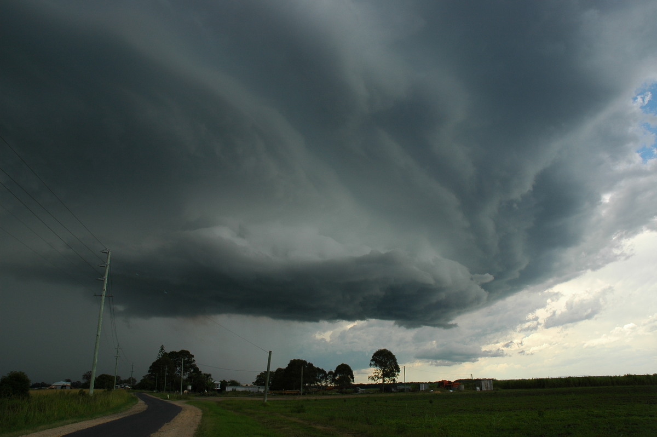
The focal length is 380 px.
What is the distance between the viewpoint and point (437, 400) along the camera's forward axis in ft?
229

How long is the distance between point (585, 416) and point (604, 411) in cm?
414

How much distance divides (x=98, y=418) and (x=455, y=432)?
29600 mm

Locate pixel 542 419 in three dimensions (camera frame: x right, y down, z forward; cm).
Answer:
(1740, 1638, 3059)

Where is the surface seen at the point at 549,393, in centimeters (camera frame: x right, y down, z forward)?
(4681, 3697, 7944)

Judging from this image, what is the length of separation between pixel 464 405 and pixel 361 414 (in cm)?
1939

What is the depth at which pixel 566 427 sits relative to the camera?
1005 inches

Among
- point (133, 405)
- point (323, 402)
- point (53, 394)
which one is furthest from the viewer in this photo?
point (323, 402)

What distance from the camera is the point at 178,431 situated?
23547 millimetres

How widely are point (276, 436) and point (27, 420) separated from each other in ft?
60.6

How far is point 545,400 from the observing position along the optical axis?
182ft

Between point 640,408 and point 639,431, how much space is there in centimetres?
1573

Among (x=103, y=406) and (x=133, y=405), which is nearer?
(x=103, y=406)

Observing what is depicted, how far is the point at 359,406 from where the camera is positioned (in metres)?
57.3

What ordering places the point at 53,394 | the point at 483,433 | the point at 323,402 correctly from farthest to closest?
the point at 323,402, the point at 53,394, the point at 483,433

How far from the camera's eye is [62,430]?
22.7m

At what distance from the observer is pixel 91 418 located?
109ft

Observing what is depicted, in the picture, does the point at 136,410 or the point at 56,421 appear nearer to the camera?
the point at 56,421

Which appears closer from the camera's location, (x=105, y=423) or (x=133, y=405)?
(x=105, y=423)

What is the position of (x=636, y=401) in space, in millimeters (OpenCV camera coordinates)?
(34722, 20648, 42375)

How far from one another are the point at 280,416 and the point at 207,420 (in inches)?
462

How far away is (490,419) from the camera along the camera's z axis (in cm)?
3203

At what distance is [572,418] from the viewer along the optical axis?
3047 centimetres
